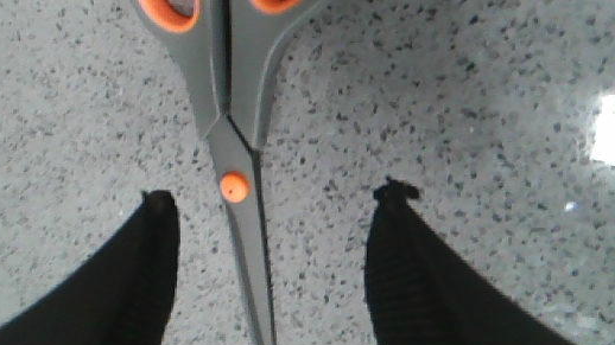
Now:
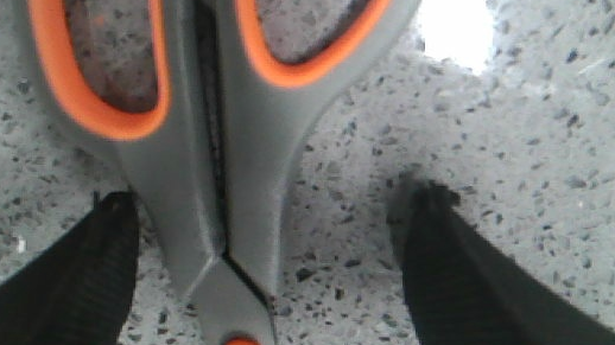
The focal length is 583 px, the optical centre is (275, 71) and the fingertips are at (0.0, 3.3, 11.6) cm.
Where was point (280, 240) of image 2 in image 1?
[260, 113]
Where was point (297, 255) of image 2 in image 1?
[278, 129]
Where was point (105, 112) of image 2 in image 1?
[167, 14]
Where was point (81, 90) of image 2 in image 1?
out of view
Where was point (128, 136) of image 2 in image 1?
[176, 32]
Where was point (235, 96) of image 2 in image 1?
[237, 16]
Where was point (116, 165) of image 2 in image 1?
[170, 48]
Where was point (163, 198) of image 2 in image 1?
[194, 73]
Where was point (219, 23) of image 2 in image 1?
out of view
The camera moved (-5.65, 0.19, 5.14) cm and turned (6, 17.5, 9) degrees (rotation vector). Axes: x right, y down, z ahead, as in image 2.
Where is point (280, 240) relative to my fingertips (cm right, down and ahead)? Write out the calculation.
Match in image 1: (260, 113)
Lens distortion: small
With the camera's turn undone = (260, 113) rotated by (-6, -17.5, -9) degrees = (86, 196)
Disparity in x = 86 − 280 = -194 px
Pixels from centre = 86 − 275 = -189 px
Depth = (focal length × move right − pixels from centre × move ahead) ÷ disparity = (583 × (-5.65) − (-189) × 5.14) ÷ (-194) = (-3293.95 − (-971.46)) ÷ (-194) = -2322.49 ÷ (-194) = 12.0 cm
Right of the camera = (x − centre x) × depth ÷ focal length = (280 − 275) × 12.0 ÷ 583 = 0.1 cm
Down from the camera = (y − centre y) × depth ÷ focal length = (240 − 71) × 12.0 ÷ 583 = 3.5 cm
From the fingertips = (right, down, depth) − fingertips = (0.1, 3.5, 12.0) − (0.0, 3.3, 11.6) = (0.1, 0.2, 0.4) cm
Between the fingers? yes
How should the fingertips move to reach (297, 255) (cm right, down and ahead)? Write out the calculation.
Match in image 1: (278, 129)
Lens distortion: small
With the camera's turn undone = (278, 129) rotated by (-6, -17.5, -9) degrees = (109, 209)
Disparity in x = 109 − 297 = -188 px
Pixels from centre = 109 − 275 = -166 px
Depth = (focal length × move right − pixels from centre × move ahead) ÷ disparity = (583 × (-5.65) − (-166) × 5.14) ÷ (-188) = (-3293.95 − (-853.24)) ÷ (-188) = -2440.71 ÷ (-188) = 13.0 cm
Right of the camera = (x − centre x) × depth ÷ focal length = (297 − 275) × 13.0 ÷ 583 = 0.5 cm
Down from the camera = (y − centre y) × depth ÷ focal length = (255 − 71) × 13.0 ÷ 583 = 4.1 cm
From the fingertips = (right, down, depth) − fingertips = (0.5, 4.1, 13.0) − (0.0, 3.3, 11.6) = (0.5, 0.8, 1.4) cm
Between the fingers? maybe
